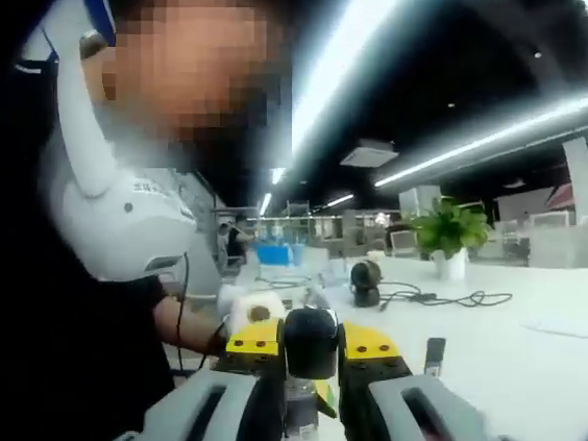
Guess how far the surface at (407, 265) is from the lens. Its depth is about 3.8 ft.
Looking at this photo, what's the depth of the surface at (268, 302)? Depth: 0.8 ft.
Please report the distance between the lens and the surface at (375, 198). It's 17.6 ft away.
Not the pixel distance, the real one: how far is the surface at (419, 50) from the surface at (396, 263)? I'd say 6.9 ft.
